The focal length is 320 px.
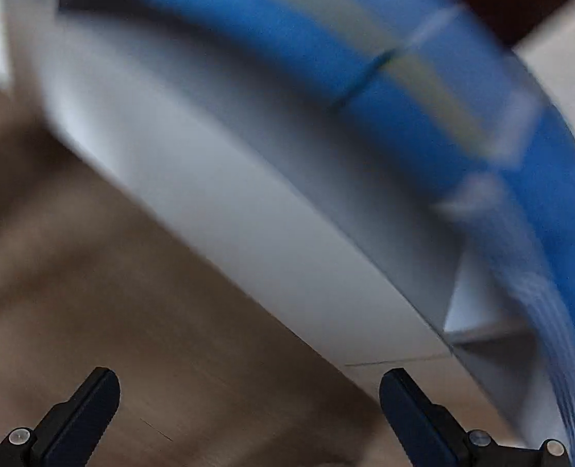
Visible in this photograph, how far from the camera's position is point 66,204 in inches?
14.64

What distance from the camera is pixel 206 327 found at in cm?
41.1

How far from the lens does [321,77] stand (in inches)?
2.85

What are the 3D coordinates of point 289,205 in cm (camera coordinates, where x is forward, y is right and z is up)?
(21.4, 0.1, 1.9)

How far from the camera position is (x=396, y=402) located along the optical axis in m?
0.094

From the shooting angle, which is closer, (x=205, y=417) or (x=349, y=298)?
(x=349, y=298)

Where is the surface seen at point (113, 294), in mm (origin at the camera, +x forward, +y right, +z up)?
(365, -227, -76)

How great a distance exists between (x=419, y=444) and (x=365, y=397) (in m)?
0.485

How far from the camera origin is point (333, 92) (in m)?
0.074

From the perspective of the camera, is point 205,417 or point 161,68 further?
point 205,417

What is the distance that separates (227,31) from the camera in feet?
0.242

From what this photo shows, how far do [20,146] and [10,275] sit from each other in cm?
21.8

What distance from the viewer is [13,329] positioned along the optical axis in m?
0.277

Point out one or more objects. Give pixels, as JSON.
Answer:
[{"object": "blue checked cloth", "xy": [513, 133]}]

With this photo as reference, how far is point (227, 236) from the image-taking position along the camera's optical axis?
278 mm

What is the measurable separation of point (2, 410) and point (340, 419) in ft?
1.687

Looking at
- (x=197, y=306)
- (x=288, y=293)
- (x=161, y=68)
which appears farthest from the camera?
(x=197, y=306)

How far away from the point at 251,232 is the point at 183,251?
0.214m
